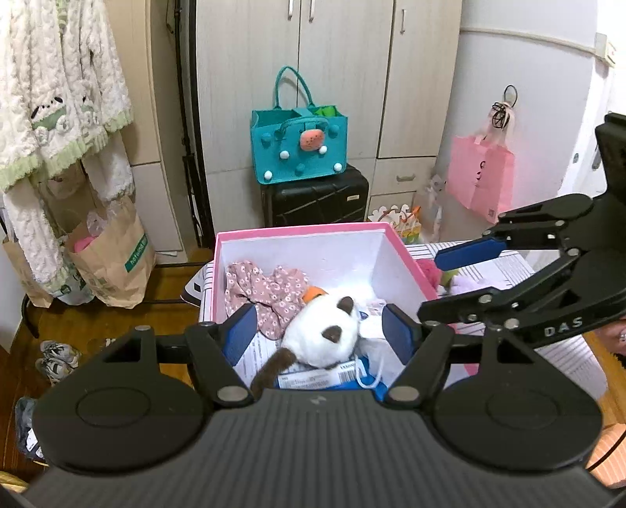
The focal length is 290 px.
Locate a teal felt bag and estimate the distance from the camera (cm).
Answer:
(299, 150), 85.1 cm

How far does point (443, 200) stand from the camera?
4.050ft

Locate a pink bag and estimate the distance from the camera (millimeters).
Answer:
(479, 176), 953 millimeters

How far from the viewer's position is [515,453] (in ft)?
0.111

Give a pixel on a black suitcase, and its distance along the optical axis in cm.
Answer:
(317,199), 93.1 cm

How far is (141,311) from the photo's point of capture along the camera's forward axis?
107.4 cm

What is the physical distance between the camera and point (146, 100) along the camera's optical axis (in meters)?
0.829

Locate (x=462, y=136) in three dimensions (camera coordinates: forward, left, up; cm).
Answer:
(99.7, -57.7, 41.1)

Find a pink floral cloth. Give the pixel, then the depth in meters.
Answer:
[270,293], 0.321 meters

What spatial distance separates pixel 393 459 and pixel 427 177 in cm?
143.9

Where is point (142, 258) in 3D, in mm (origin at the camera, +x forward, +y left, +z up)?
(952, 646, -65)

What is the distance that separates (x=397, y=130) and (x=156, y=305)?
126.5cm

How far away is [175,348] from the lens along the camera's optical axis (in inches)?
3.30

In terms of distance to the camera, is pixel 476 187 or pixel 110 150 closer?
pixel 110 150

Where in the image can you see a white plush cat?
[313,344]

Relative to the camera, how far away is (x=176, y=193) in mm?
1134

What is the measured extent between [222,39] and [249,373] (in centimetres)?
90.9

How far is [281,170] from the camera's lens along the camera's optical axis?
874mm

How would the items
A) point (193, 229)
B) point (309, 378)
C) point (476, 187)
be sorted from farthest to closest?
1. point (193, 229)
2. point (476, 187)
3. point (309, 378)

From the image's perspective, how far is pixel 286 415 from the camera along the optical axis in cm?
5.2

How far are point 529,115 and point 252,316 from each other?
1.061 m

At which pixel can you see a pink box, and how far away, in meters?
(301, 231), 0.331 meters

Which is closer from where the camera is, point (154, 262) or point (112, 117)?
point (112, 117)
